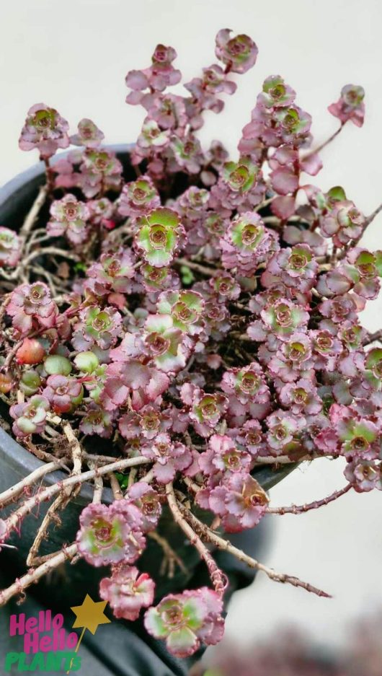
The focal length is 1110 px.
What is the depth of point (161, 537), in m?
0.517
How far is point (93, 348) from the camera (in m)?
0.483
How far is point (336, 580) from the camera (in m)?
0.661
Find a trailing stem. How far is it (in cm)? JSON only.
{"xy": [245, 557], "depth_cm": 46.0}
